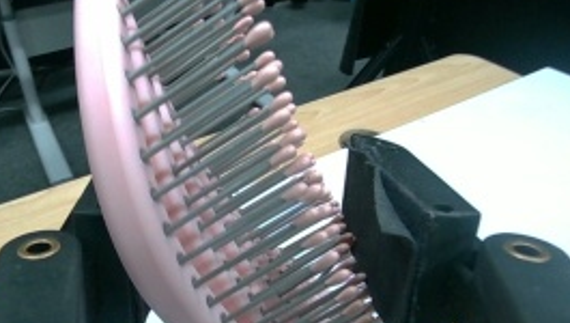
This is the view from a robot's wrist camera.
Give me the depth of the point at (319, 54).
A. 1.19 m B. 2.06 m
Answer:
B
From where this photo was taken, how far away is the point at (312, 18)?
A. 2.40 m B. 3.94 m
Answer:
A
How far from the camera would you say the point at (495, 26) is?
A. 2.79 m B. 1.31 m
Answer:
B
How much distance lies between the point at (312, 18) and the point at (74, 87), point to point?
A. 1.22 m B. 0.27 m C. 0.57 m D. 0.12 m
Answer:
A
